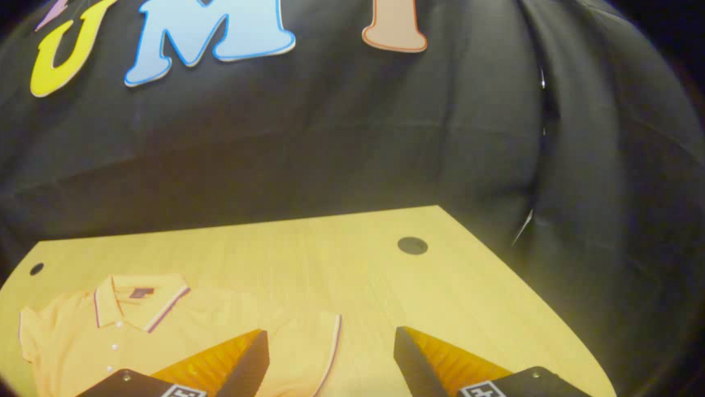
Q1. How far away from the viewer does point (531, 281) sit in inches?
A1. 20.2

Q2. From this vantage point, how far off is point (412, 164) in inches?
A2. 21.7

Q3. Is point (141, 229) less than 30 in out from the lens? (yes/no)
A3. Yes

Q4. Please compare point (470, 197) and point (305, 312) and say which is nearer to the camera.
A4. point (305, 312)

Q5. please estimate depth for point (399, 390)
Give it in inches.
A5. 7.1

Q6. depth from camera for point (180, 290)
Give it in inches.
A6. 11.6

